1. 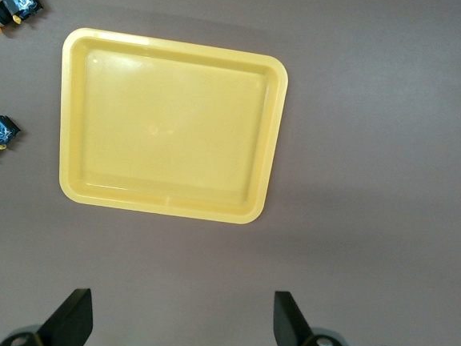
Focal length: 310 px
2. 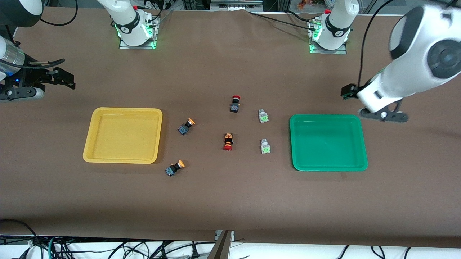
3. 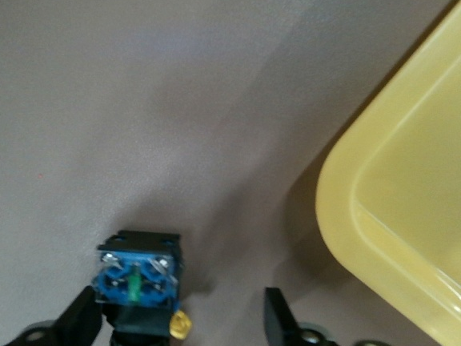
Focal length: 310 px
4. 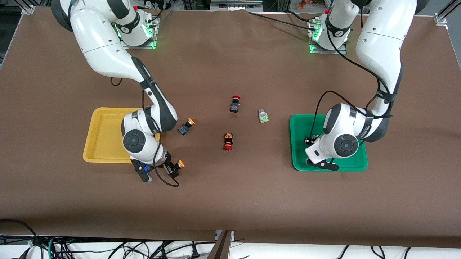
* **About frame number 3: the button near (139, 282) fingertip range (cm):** 4.5
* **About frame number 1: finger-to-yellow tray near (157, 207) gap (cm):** 35.5
